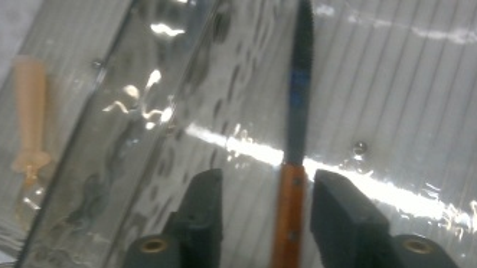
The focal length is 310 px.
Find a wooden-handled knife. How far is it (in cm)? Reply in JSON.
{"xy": [288, 216], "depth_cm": 17.5}
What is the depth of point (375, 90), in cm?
18.2
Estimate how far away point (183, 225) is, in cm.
7.4
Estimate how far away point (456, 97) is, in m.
0.173
